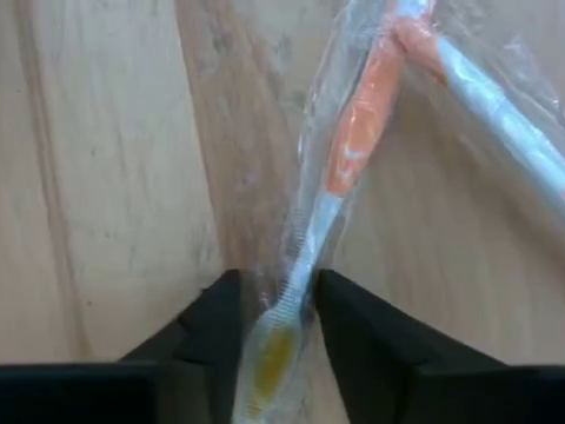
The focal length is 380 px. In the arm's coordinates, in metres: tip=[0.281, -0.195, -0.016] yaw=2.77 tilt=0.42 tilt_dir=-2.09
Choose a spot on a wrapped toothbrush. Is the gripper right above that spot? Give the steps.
Wrapped toothbrush: at (317, 224)
Where the gripper would land: (278, 282)
Offset right in the picture: about 0.009 m
Offset up in the picture: about 0.016 m
Picture right, in the arm's axes = (cos(yaw), sin(yaw)) = (cos(2.77), sin(2.77)) = (-0.932, 0.363)
Picture up, in the arm's axes = (-sin(yaw), cos(yaw)) = (-0.363, -0.932)
Move = offset right * picture right + offset up * picture up = 0.009 * (-0.932, 0.363) + 0.016 * (-0.363, -0.932) = (-0.014, -0.012) m
Target = tip + move = (0.281, -0.195) + (-0.014, -0.012) = (0.267, -0.207) m
Length of the move = sqrt((-0.014)^2 + (-0.012)^2) = 0.018 m
Lined up (within 0.02 m)? 0.018 < 0.02, so yes
